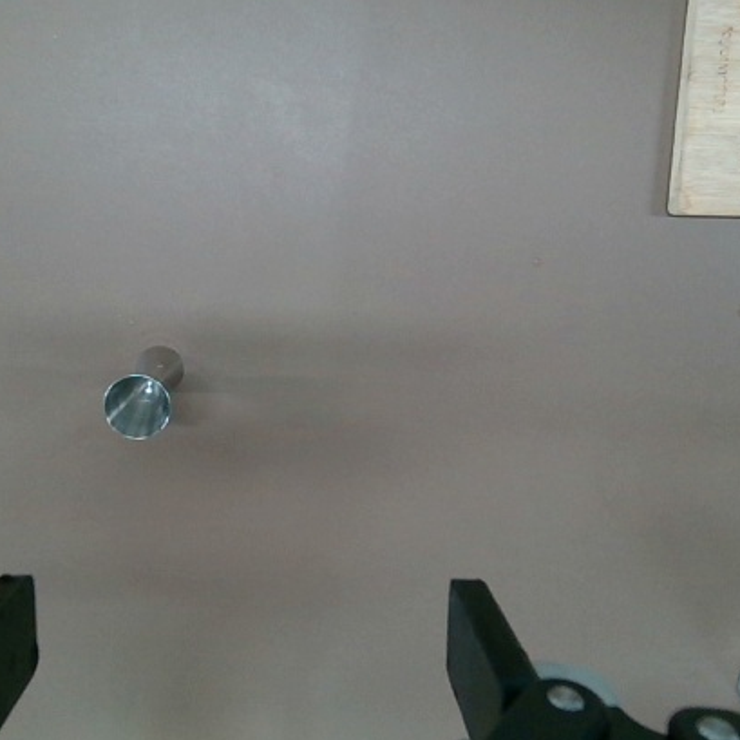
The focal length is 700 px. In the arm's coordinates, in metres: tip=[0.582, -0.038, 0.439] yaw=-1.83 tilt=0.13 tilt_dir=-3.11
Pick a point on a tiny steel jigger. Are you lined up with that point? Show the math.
Tiny steel jigger: pixel (142, 400)
Going straight down, the gripper lands at: (258, 288)
Error right in the picture: about -0.085 m
Error up in the picture: about -0.063 m
Picture right, in the arm's axes = (cos(yaw), sin(yaw)) = (cos(-1.83), sin(-1.83)) = (-0.256, -0.967)
Picture up, in the arm's axes = (-sin(yaw), cos(yaw)) = (0.967, -0.256)
Move = error right * picture right + error up * picture up = -0.085 * (-0.256, -0.967) + (-0.063) * (0.967, -0.256) = (-0.039, 0.098) m
Goal = tip + move = (0.582, -0.038) + (-0.039, 0.098) = (0.543, 0.060) m
Length of the move = sqrt((-0.039)^2 + 0.098^2) = 0.105 m
Lined up (within 0.02 m)? 0.105 >= 0.02, so no
